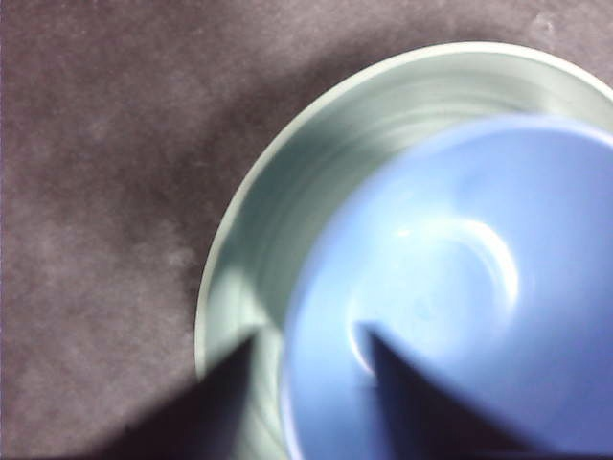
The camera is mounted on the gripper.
### What left-right and up-down translation of the end effector aligns it with the blue bowl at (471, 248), leaving depth alone? No need to be exact.
right: 6 centimetres; up: 0 centimetres

